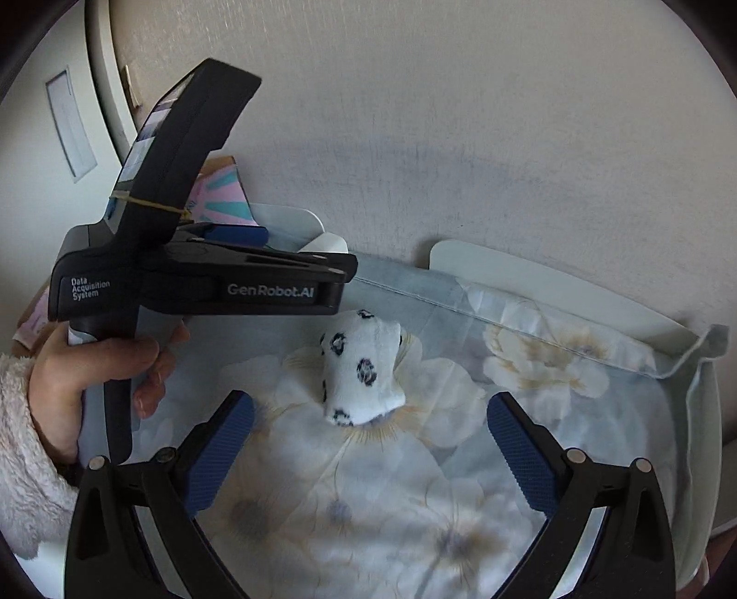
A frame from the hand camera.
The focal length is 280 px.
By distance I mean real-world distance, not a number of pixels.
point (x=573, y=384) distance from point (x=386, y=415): 14cm
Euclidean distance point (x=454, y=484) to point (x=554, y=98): 23cm
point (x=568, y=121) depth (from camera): 11cm
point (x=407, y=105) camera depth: 15cm
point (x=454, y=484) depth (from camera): 13cm
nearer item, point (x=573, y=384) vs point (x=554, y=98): Point (x=554, y=98)
